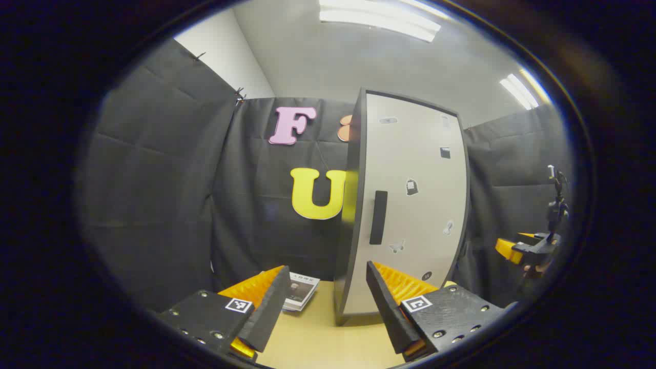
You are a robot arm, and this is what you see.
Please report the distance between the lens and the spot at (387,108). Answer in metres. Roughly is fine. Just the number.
0.44
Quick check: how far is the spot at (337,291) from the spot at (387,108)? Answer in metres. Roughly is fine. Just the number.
0.77
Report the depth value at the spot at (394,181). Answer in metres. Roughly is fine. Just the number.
0.42
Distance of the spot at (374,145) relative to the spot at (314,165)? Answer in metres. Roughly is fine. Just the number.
0.59
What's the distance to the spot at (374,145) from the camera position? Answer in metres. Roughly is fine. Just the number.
0.43
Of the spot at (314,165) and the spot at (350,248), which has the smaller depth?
spot at (350,248)
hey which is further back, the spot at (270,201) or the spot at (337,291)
spot at (270,201)
